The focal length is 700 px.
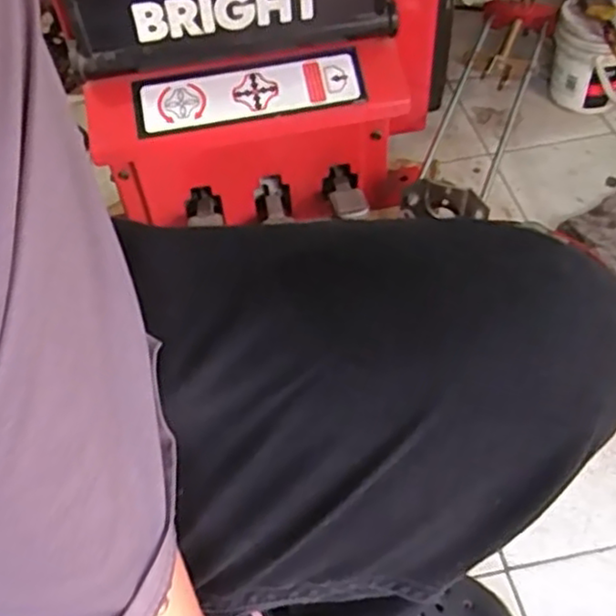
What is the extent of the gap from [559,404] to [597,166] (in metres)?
0.88

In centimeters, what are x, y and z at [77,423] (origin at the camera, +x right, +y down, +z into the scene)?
(-6.9, 3.5, 20.8)

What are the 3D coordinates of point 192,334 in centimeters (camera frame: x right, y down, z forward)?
(-4.3, 1.0, 26.2)

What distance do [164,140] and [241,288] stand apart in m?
0.51

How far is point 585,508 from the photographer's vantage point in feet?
2.32

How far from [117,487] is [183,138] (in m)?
0.57

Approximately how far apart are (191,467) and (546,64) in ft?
3.54

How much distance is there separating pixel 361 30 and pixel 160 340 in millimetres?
596

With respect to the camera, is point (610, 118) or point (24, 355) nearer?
point (24, 355)

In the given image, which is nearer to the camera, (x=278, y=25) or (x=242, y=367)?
(x=242, y=367)

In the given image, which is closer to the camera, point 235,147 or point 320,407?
point 320,407

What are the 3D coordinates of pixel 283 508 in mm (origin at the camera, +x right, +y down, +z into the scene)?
(-9, 78, 270)

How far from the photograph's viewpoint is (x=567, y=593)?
2.135 ft

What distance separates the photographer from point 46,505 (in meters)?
0.20

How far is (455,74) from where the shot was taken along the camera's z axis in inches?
46.83

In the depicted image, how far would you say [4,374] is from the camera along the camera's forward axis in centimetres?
17.6

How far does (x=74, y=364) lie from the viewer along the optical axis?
0.21m

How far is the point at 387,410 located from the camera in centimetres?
25.2

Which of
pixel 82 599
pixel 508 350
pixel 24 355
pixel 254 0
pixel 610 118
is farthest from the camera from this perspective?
pixel 610 118

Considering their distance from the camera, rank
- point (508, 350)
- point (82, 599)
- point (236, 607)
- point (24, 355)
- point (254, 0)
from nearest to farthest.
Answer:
point (24, 355), point (82, 599), point (508, 350), point (236, 607), point (254, 0)

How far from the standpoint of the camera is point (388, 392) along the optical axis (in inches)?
9.95

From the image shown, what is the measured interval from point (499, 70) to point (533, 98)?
0.488 ft

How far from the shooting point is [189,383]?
0.26m
